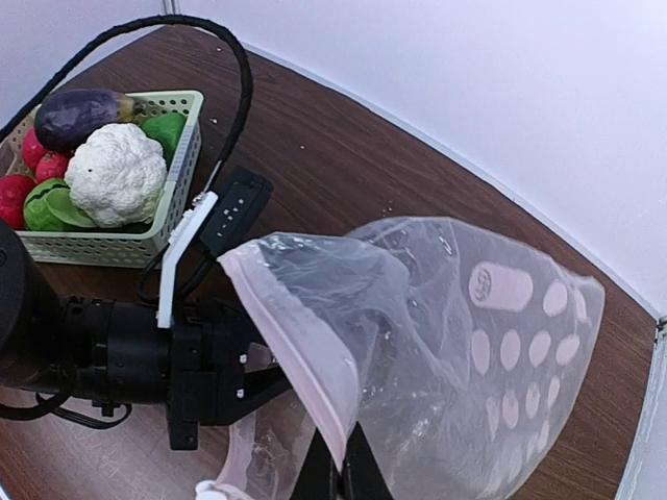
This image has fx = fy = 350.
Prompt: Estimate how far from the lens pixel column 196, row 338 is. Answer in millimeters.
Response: 156 mm.

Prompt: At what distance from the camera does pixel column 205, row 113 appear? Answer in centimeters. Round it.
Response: 47 cm.

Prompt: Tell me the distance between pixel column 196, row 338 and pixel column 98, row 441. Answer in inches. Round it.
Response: 9 in.

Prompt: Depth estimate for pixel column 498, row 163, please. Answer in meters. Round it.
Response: 0.47 m.

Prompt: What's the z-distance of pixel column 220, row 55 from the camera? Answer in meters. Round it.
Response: 0.55 m.

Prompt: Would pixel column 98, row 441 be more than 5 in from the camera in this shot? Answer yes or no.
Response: Yes.

